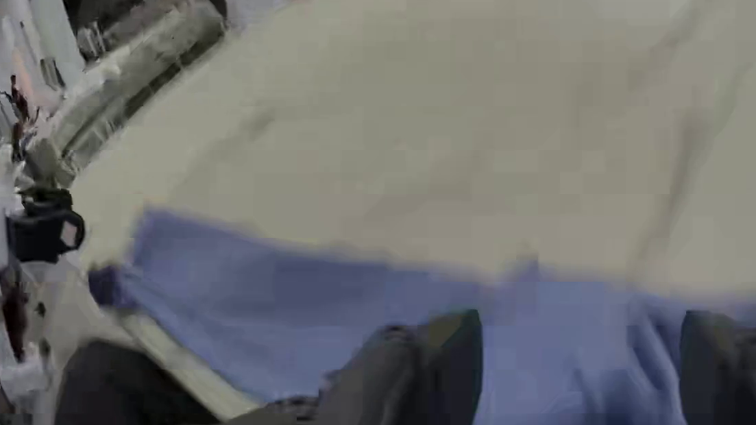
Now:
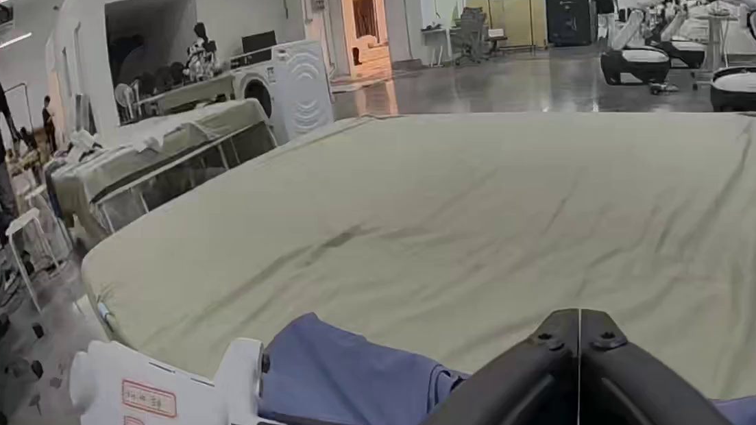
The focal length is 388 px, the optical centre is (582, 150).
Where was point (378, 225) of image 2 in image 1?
[304, 105]
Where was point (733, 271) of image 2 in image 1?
[667, 135]
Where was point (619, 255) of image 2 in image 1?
[541, 115]
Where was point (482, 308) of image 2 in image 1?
[388, 182]
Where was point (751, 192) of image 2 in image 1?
[703, 48]
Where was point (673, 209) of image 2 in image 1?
[610, 64]
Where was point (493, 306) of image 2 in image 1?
[399, 180]
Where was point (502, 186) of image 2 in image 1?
[432, 47]
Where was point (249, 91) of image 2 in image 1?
out of view
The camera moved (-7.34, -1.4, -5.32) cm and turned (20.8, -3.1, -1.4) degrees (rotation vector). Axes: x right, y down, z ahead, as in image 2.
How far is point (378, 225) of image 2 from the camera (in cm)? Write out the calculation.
In image 1: (304, 105)
Lens distortion: too large to triangulate
Estimated depth ≈ 57.8 cm
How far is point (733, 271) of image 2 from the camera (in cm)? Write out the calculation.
In image 1: (667, 135)
Lens distortion: too large to triangulate
Estimated depth ≈ 43.8 cm
